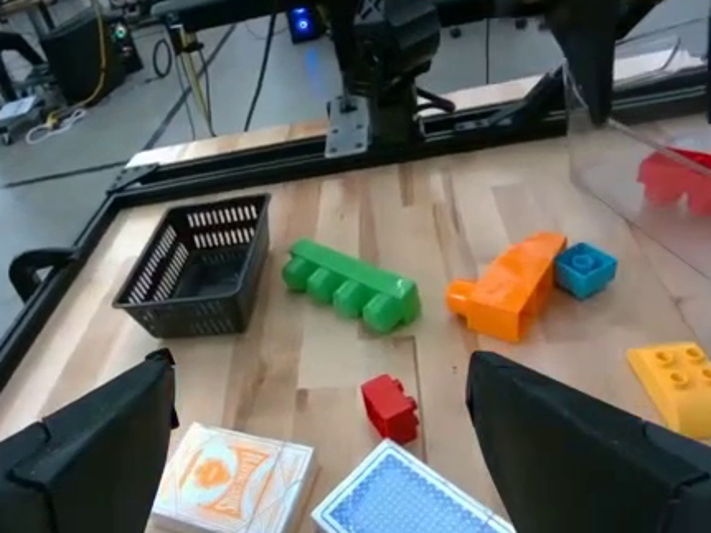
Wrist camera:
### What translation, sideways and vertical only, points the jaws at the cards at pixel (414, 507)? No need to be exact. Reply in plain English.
0.06 m to the right and 0.15 m down, then it's aligned.

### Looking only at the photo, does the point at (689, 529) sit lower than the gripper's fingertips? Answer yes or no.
Yes.

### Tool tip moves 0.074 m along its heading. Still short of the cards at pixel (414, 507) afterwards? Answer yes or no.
yes

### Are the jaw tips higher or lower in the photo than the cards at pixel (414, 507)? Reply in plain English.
The jaw tips are higher in the photo.

